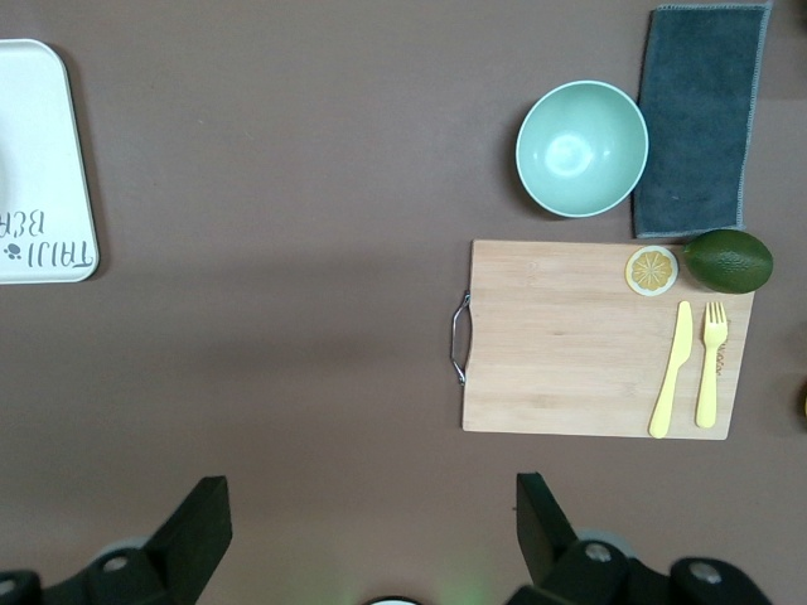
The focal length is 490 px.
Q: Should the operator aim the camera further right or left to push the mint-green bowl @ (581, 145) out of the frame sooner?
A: left
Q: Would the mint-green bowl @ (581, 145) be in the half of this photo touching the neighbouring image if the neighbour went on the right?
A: yes
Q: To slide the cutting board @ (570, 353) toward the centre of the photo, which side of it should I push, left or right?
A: right
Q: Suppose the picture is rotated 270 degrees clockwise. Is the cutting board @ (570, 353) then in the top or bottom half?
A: top
